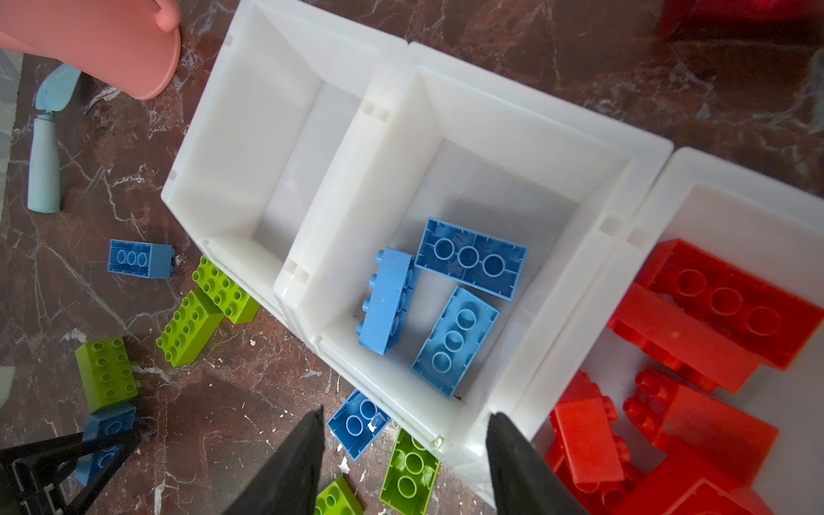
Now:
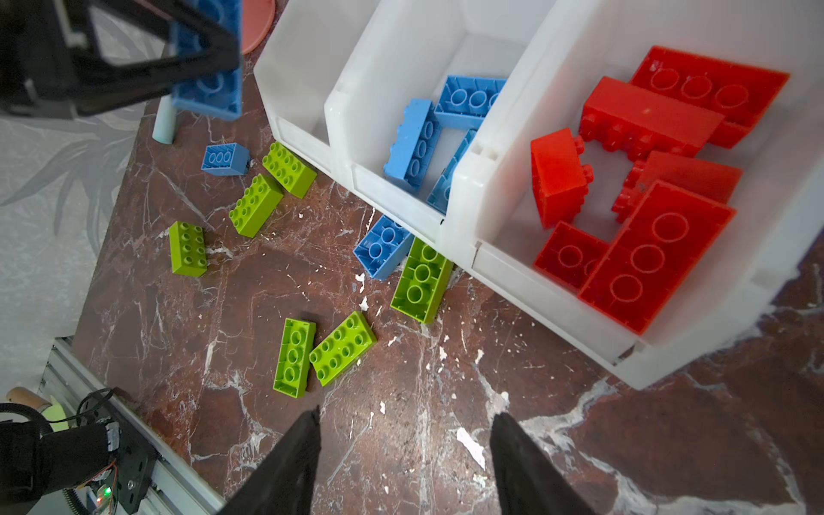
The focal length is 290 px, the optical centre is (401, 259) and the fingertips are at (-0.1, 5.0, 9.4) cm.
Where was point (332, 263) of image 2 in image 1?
[299, 410]
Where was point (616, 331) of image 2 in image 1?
out of view
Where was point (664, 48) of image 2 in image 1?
[691, 245]
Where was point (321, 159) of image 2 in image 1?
[274, 305]
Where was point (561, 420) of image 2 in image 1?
out of view
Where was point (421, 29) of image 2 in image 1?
[394, 171]
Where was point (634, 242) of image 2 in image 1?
out of view
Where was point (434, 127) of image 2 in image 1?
[414, 272]
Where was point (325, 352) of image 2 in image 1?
out of view
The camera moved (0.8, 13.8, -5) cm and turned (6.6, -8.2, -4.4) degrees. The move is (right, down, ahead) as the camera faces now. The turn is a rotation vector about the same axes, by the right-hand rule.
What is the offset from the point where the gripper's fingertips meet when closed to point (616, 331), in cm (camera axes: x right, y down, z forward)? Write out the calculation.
Match in image 1: out of view, so can't triangulate
Estimated depth ≈ 14.6 cm
Right of the camera ≈ 10.9 cm
Down from the camera ≈ 3.4 cm
Offset = (right, down, depth) - fingertips = (10.9, 3.4, 14.6) - (-0.1, 5.0, 9.4) = (11.0, -1.6, 5.2) cm
Is that point where the fingertips would close? no
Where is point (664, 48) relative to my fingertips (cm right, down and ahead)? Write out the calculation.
Match in image 1: (691, 245)
Lens distortion: small
With the camera's turn undone = (691, 245) rotated by (-6.6, 8.2, 4.4) degrees = (790, 307)
Disparity in y = 307 - 48 = 259 px
Pixels from centre = 307 - 259 = 48 px
Depth = (focal length × move down - pixels from centre × move ahead) / disparity = (290 × 13.8 - 48 × (-5)) / 259 = (4002 - (-240)) / 259 = 4242 / 259 = 16.4 cm
Right of the camera ≈ 14.9 cm
Down from the camera ≈ -11.2 cm
Offset = (right, down, depth) - fingertips = (14.9, -11.2, 16.4) - (-0.1, 5.0, 9.4) = (15.0, -16.2, 7.0) cm
Is that point where the fingertips would close? no
